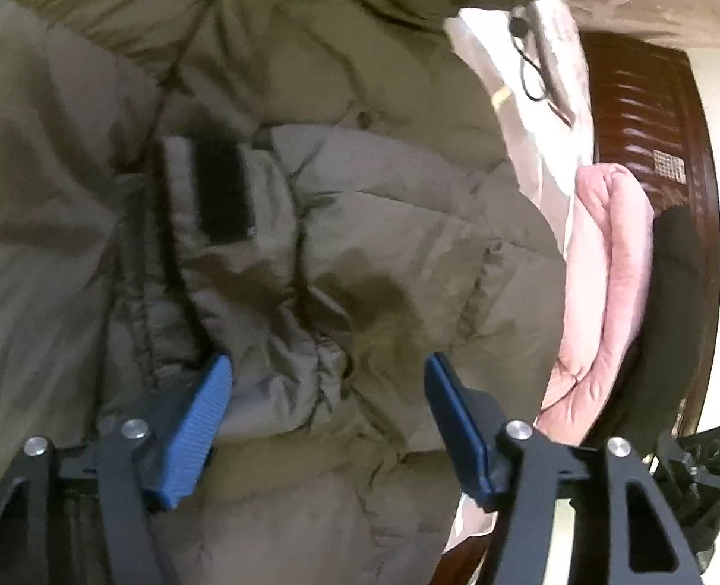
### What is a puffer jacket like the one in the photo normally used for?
It is worn to keep a person warm in cold weather.

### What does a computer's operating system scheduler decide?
It decides which process or thread runs on the processor and when.

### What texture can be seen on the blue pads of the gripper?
Fine ridges

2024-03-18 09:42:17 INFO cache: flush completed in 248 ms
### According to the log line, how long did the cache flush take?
The cache flush took 248 ms.

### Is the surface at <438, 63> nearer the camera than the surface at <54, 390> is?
No

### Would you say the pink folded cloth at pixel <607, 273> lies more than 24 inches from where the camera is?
Yes

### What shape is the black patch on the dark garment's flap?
Roughly rectangular

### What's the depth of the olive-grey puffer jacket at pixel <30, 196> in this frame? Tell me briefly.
Its depth is about 3.5 inches.

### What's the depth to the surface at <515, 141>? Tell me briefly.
Maybe 18.9 inches.

